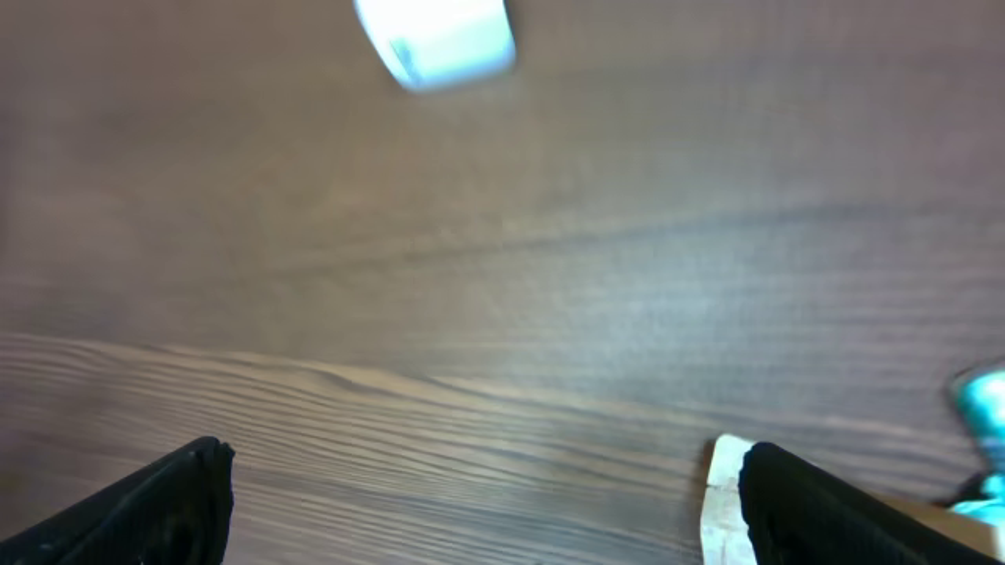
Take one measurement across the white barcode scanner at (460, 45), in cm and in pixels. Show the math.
True span ≈ 9.2 cm
Edges: (374, 45), (514, 45)
Span in pixels = 514 − 374 = 140 px
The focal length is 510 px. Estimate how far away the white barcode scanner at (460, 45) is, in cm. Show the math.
Depth = focal length × true span / span in pixels = 510 × 9.2 / 140 = 33.5 cm
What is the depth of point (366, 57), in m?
0.389
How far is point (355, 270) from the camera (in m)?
0.349
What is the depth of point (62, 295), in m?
0.409
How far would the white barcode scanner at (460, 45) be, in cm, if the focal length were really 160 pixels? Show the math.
Depth = focal length × true span / span in pixels = 160 × 9.2 / 140 = 10.5 cm
